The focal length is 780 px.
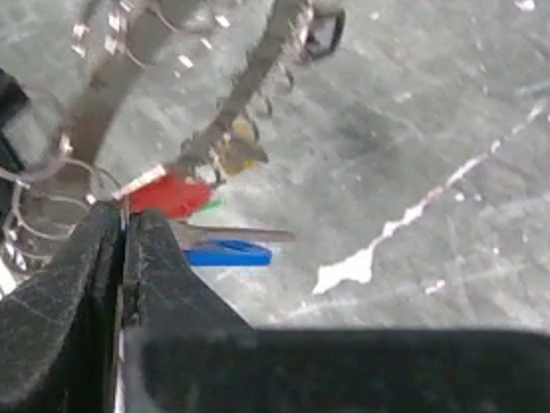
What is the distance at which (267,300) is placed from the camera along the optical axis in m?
0.451

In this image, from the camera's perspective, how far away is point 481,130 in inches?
16.25

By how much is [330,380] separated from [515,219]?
384 millimetres

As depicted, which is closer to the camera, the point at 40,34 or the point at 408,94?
the point at 408,94

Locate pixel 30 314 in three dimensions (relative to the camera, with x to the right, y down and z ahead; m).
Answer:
(-0.030, 0.013, 0.093)

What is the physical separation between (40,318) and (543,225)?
13.79 inches

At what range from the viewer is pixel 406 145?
16.71 inches

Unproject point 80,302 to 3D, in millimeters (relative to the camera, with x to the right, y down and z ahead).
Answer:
(-25, 12, 98)

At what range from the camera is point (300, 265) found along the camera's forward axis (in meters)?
0.444

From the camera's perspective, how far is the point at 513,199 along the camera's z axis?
0.409m

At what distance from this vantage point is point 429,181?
1.382 ft

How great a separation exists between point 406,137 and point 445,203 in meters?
0.039

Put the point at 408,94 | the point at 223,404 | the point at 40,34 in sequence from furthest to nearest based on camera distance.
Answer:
the point at 40,34 > the point at 408,94 > the point at 223,404

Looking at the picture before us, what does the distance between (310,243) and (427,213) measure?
6.5 cm

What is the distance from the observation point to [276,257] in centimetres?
44.8

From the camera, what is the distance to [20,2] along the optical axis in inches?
19.83

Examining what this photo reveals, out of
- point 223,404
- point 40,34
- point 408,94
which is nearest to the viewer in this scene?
point 223,404

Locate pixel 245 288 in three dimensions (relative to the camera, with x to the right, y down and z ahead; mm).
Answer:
(-18, 46, 454)

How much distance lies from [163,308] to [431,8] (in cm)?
35.9

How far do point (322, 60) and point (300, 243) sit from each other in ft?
0.334

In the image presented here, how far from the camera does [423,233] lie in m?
0.423
